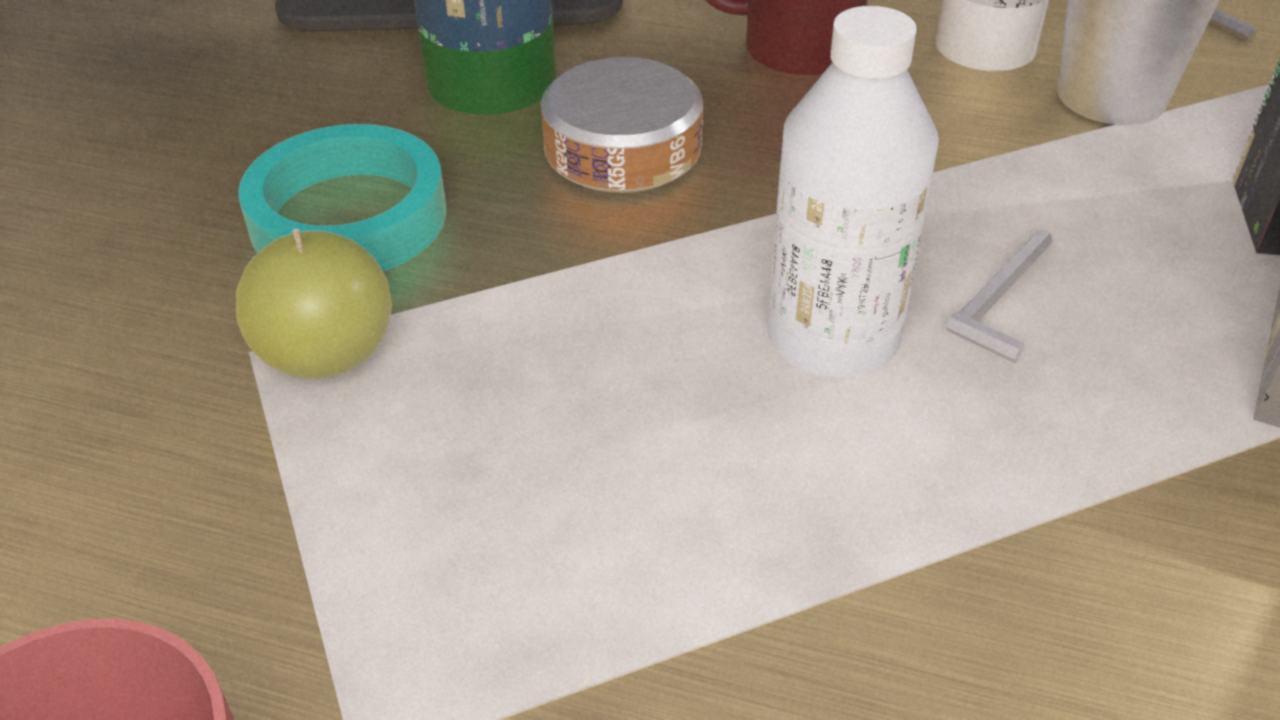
spatial distance the bottle seen at (852, 202) to the hex key seen at (990, 295): 0.12 m
point-to-point distance the can seen at (622, 124)–point (131, 669): 0.36 m
point (1078, 347) → point (660, 117) length: 0.23 m
point (513, 107) to point (16, 669) straight line: 0.42 m
the bottle seen at (852, 202) camera distance: 0.47 m
